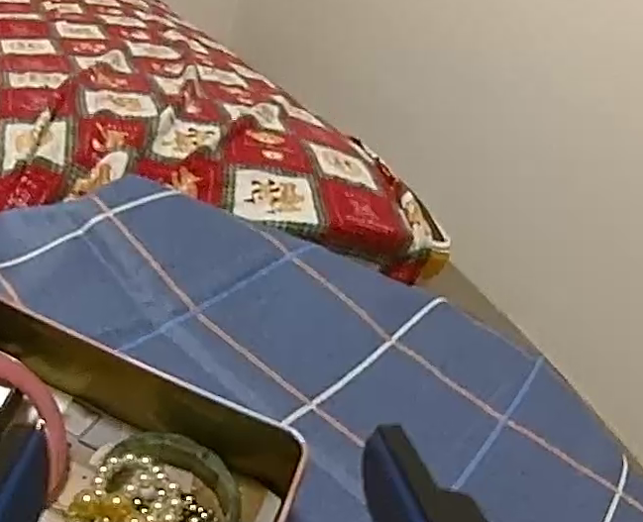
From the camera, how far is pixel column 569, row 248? Somewhere near 137.0 centimetres.
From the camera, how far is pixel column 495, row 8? Somewhere near 145.2 centimetres.
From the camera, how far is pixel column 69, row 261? Somewhere near 35.5 centimetres.
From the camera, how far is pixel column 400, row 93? Somewhere near 176.5 centimetres.
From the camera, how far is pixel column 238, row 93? Somewhere near 78.4 centimetres.
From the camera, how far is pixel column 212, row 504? Somewhere near 25.5 centimetres.
